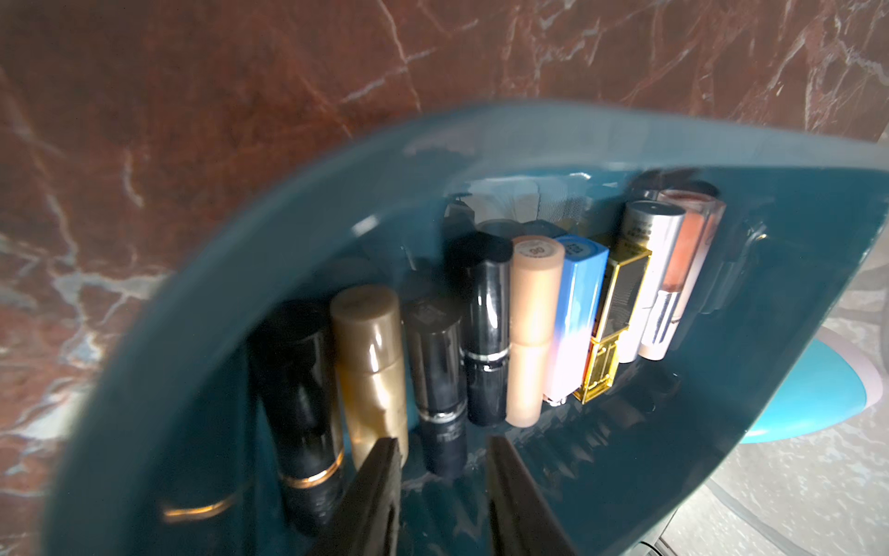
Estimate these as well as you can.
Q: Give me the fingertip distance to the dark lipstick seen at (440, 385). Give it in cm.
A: 2.1
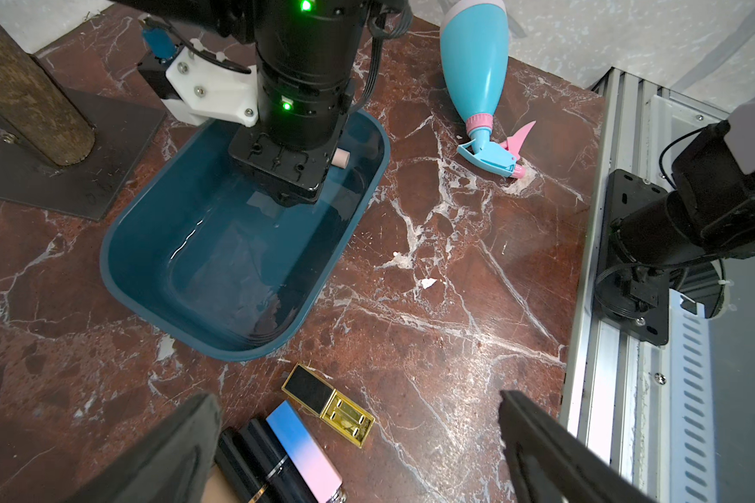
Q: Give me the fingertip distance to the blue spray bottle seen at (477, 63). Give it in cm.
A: 39.1
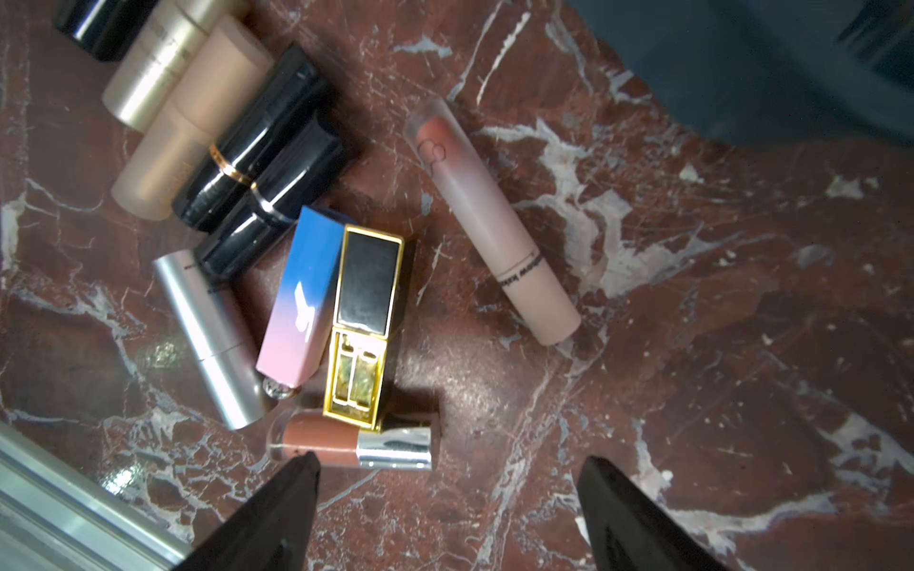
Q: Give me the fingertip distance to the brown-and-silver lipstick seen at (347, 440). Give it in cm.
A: 6.1
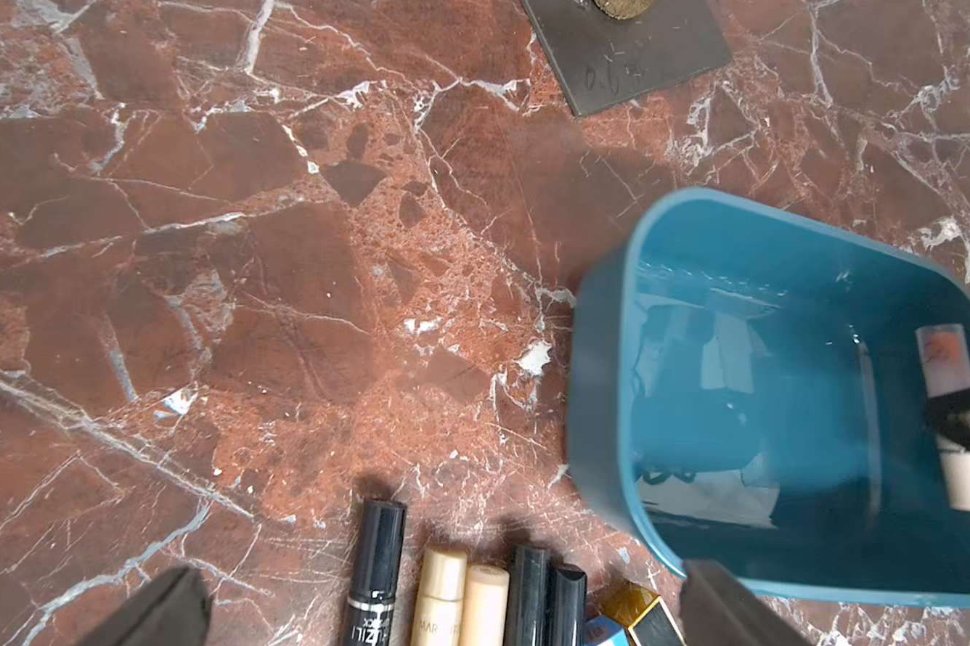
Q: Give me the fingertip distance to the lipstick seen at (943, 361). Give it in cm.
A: 32.8
